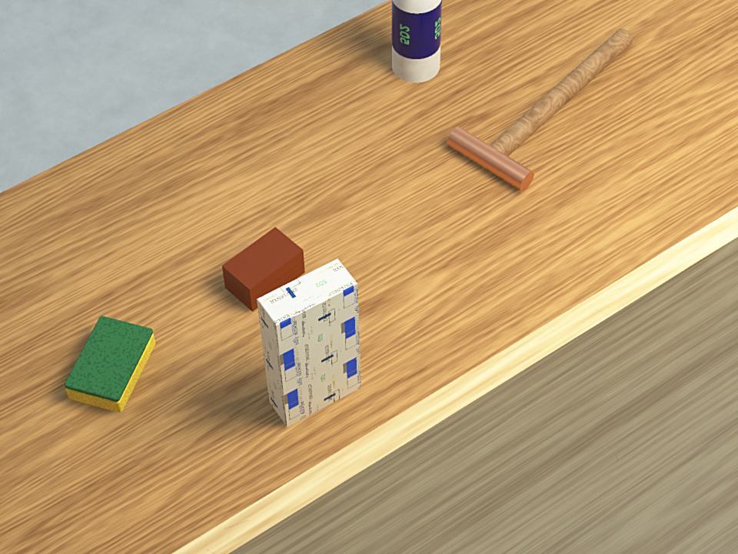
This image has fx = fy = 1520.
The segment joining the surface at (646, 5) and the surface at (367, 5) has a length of 1.4 metres.
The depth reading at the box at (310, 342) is 1.5 metres.
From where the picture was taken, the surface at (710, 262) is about 1.1 metres away.
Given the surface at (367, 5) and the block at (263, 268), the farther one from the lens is the surface at (367, 5).
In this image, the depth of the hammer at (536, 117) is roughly 1.8 metres.
